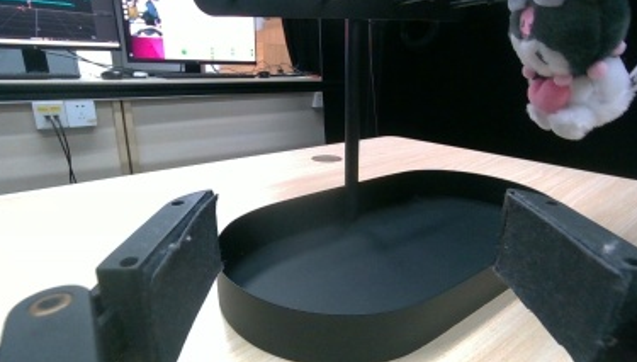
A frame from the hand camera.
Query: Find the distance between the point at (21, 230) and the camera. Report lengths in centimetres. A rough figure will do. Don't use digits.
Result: thirty-four centimetres
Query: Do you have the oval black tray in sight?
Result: yes
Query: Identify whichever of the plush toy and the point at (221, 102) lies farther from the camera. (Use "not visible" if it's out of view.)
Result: the point at (221, 102)
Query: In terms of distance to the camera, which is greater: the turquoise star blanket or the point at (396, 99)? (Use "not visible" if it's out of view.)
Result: not visible
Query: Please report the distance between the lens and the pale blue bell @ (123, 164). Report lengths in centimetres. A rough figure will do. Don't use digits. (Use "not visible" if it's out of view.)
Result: not visible
